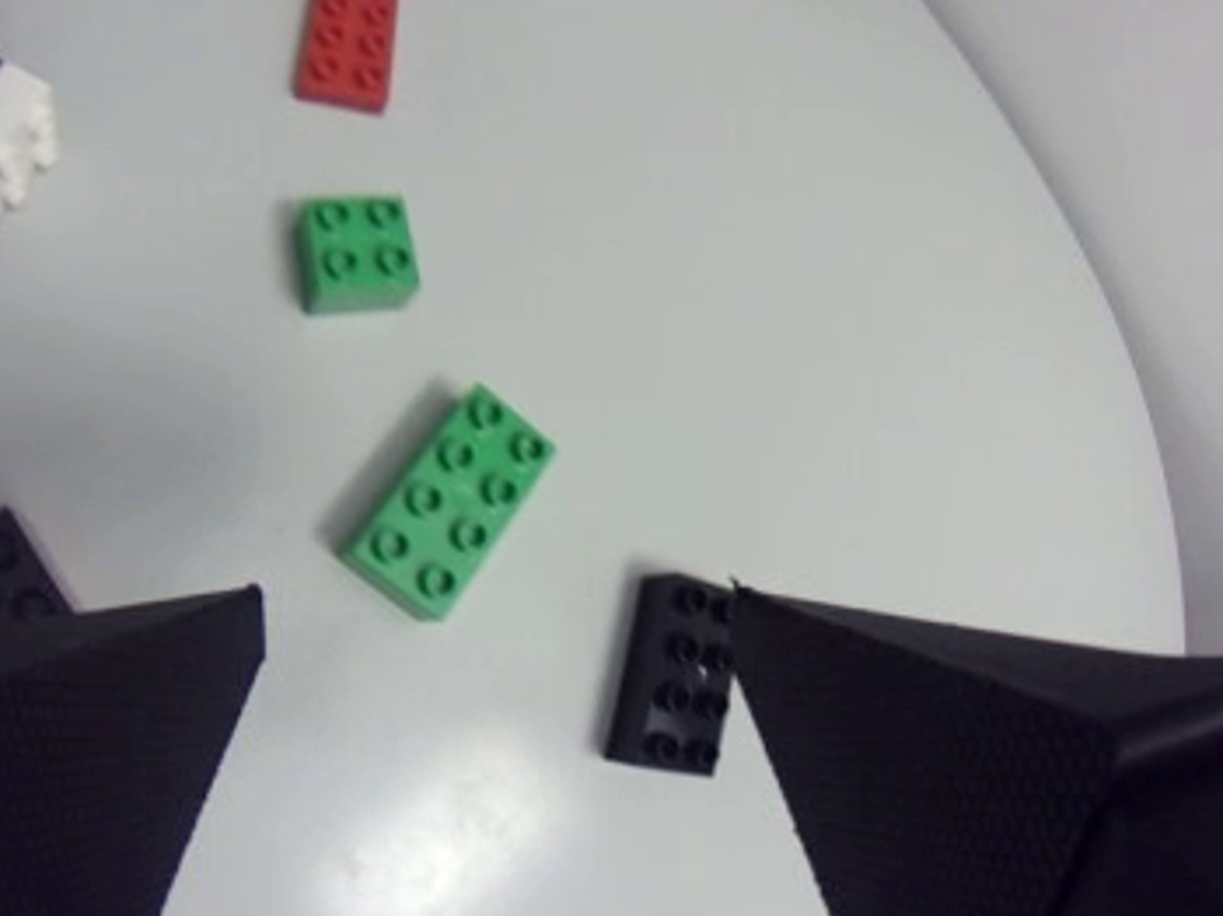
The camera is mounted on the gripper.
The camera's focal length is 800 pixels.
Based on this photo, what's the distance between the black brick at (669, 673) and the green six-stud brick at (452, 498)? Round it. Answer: around 3 inches
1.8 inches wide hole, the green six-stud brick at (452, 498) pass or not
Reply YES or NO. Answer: YES
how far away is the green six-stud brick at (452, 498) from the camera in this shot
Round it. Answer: around 9 inches
